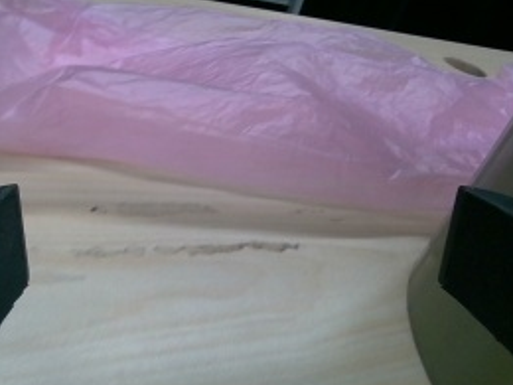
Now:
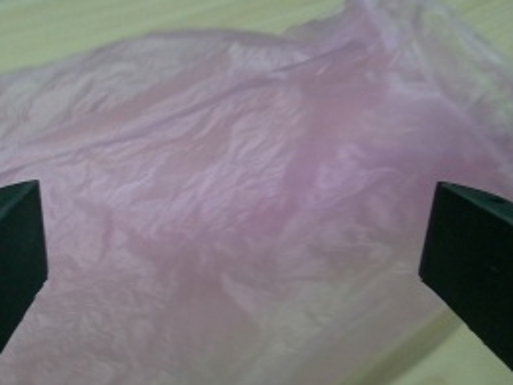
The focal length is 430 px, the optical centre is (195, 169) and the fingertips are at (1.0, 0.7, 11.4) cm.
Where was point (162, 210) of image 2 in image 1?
[361, 96]
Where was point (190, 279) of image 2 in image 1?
[363, 131]
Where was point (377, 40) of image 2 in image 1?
out of view
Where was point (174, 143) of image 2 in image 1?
[377, 69]
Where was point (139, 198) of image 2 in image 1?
[351, 85]
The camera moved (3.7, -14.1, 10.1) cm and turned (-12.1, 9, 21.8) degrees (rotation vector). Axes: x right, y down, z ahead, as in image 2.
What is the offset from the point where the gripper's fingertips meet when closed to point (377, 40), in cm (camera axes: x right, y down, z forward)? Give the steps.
Match in image 1: out of view, so can't triangulate
Estimated depth ≈ 31.4 cm
Right of the camera = (x − centre x) × depth / focal length = (377 − 195) × 31.4 / 430 = 13.3 cm
Down from the camera = (y − centre y) × depth / focal length = (40 − 169) × 31.4 / 430 = -9.4 cm
From the fingertips = (right, down, depth) − fingertips = (13.3, -9.4, 31.4) − (1.0, 0.7, 11.4) = (12.3, -10.1, 20.0) cm
Would the fingertips close on that exact spot? no
